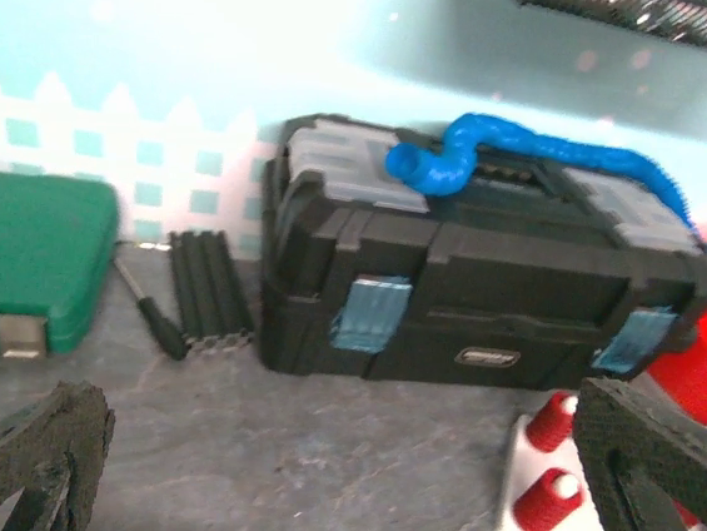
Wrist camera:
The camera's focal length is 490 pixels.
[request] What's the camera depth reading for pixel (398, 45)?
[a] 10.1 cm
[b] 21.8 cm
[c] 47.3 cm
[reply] c
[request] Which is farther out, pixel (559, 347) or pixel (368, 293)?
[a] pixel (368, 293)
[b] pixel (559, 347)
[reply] b
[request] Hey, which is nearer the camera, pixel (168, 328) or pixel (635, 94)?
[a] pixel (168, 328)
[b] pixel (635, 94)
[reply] a
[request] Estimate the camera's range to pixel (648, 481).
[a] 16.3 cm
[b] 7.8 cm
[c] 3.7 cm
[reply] b
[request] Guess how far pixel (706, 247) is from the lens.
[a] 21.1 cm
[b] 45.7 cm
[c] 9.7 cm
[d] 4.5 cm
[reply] b
